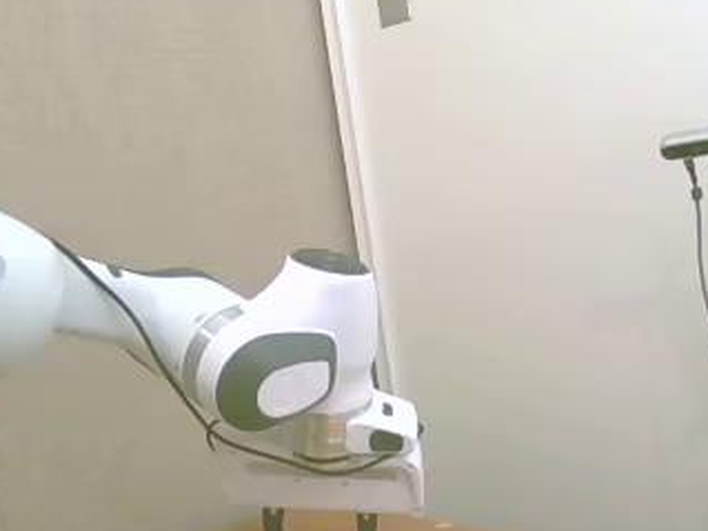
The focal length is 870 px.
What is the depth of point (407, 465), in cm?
79.6
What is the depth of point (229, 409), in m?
0.66
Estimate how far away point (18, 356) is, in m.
0.53
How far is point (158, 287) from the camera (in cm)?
71.3
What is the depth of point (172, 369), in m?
0.69
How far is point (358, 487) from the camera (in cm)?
81.7
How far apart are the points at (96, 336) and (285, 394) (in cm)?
15.6
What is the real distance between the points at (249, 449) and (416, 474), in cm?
15.4
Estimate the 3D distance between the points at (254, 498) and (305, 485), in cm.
5.1
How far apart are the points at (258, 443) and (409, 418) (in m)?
0.14
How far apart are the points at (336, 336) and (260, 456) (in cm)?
15.7
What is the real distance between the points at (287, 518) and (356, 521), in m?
0.07
